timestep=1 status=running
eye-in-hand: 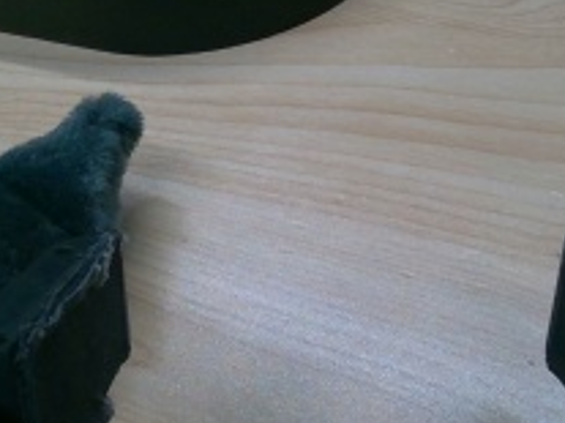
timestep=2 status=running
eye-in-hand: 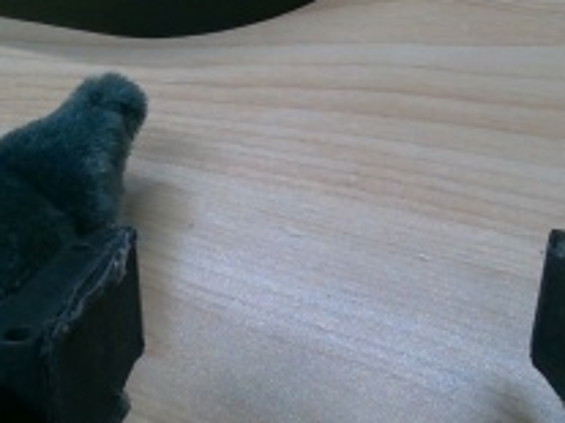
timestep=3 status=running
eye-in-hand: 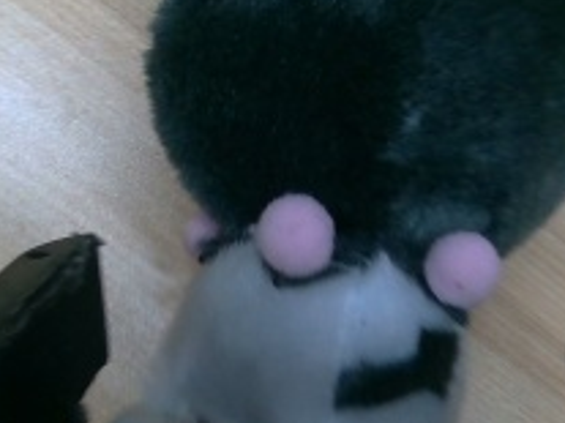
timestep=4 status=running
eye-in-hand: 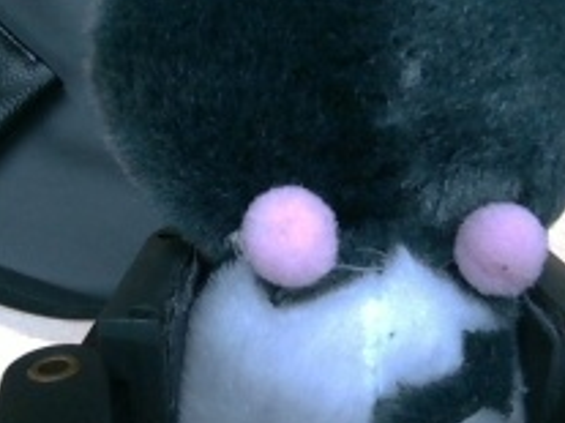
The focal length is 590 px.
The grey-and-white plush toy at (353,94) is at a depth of 2.8 inches.
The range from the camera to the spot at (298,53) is 2.8 inches.
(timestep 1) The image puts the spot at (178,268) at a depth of 5.7 inches.
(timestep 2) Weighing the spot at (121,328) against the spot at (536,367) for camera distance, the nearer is the spot at (121,328).
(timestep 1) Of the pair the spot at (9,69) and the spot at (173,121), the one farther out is the spot at (9,69).
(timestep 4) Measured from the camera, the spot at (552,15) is 2.8 inches away.
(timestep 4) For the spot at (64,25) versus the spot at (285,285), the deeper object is the spot at (64,25).
